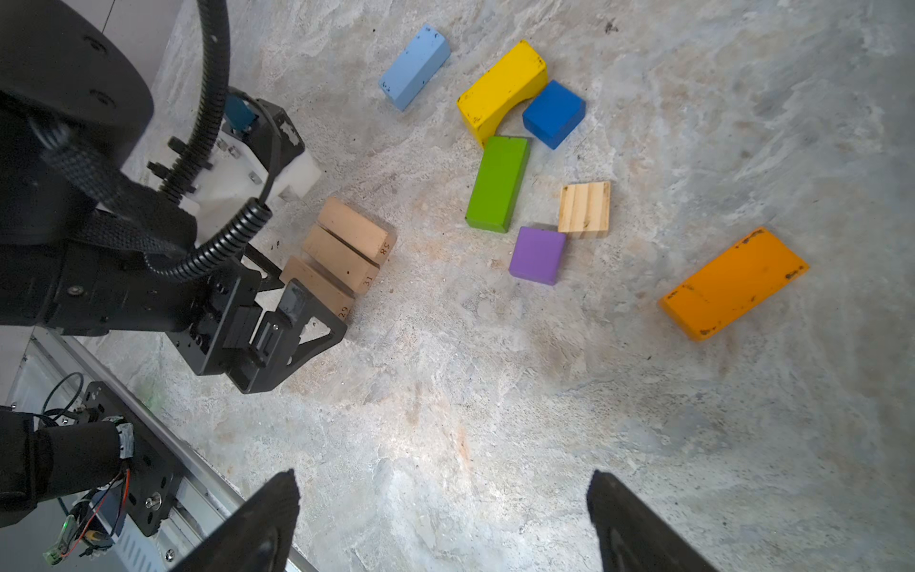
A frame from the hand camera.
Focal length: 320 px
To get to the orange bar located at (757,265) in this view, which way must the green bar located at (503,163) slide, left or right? Right.
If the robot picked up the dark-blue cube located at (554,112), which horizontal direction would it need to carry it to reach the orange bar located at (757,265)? Right.
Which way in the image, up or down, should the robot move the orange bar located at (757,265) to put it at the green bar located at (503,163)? Up.
